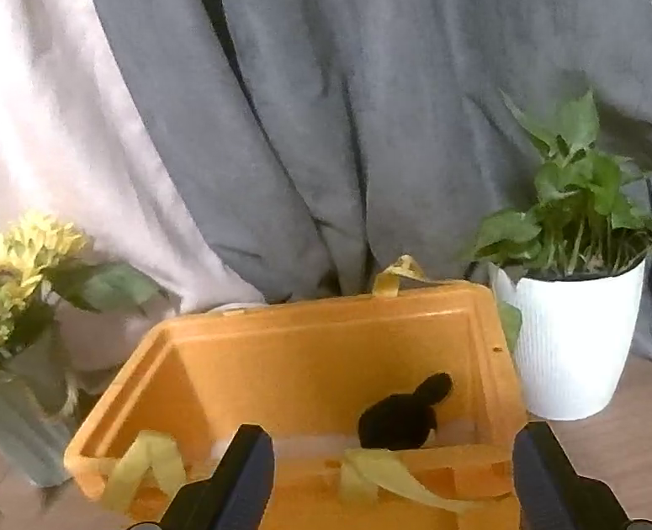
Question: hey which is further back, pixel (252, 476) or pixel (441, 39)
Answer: Pixel (441, 39)

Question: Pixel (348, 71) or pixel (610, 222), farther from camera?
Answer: Pixel (348, 71)

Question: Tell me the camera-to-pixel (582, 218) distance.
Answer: 38.1 centimeters

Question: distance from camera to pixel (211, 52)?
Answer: 43.5 centimeters

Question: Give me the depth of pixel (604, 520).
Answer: 6.9 centimeters

